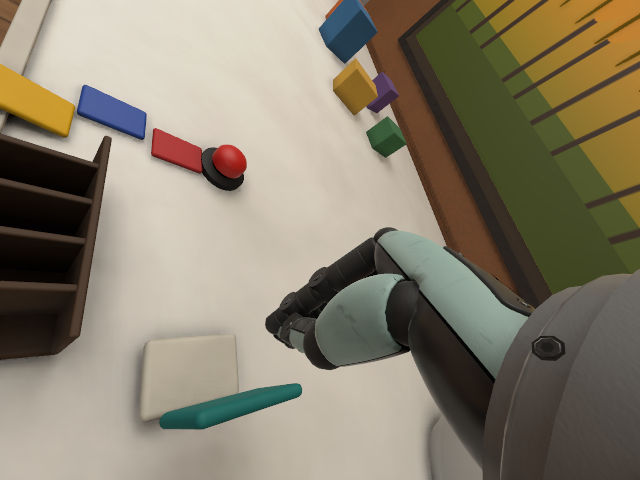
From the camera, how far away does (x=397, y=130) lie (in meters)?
1.143

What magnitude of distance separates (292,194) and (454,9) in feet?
6.577

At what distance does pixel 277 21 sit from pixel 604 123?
140.0 centimetres

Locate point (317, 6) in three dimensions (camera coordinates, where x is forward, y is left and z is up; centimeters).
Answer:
(143.7, 1.3, 124.7)

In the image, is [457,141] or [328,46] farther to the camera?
[457,141]

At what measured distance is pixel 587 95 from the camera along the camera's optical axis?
1.202 metres

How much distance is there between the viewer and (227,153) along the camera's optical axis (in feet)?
1.354

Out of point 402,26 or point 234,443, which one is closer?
point 234,443

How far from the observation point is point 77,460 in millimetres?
213

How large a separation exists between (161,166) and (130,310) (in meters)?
0.199

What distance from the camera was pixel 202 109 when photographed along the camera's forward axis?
1.561 ft

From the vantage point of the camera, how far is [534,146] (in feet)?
4.256

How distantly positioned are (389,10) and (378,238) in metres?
2.737

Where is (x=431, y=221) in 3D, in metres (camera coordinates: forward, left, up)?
(1.424, -0.590, 0.098)

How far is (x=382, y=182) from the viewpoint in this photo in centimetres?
106.9

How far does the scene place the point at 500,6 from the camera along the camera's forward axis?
1.528 meters

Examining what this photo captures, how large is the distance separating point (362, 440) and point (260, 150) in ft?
1.846

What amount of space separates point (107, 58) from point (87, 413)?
438 mm

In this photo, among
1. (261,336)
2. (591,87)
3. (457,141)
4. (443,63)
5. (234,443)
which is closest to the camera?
(234,443)

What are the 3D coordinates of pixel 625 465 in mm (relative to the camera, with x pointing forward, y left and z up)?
(26, -30, -22)

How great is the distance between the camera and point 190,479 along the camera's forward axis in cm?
26.1

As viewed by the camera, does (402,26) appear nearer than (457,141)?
No

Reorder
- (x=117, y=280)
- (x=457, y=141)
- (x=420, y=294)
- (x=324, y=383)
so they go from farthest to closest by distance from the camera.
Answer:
(x=457, y=141), (x=324, y=383), (x=117, y=280), (x=420, y=294)
